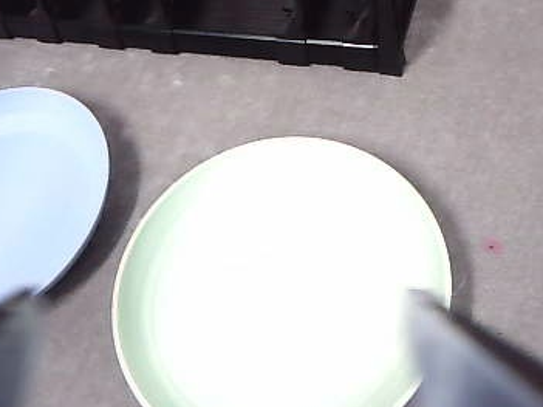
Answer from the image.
[request] Is it more than 0.3 m from the camera to point (8, 50)? Return a boolean.
[reply] true
[request] Depth of point (435, 106) from the viewer, in metres?
[reply] 0.471 m
[request] Less than 0.07 m between the lens and point (27, 300)? Return a boolean.
[reply] false
[request] Is point (525, 249) out past 0.9 m from the camera? Return a boolean.
[reply] false
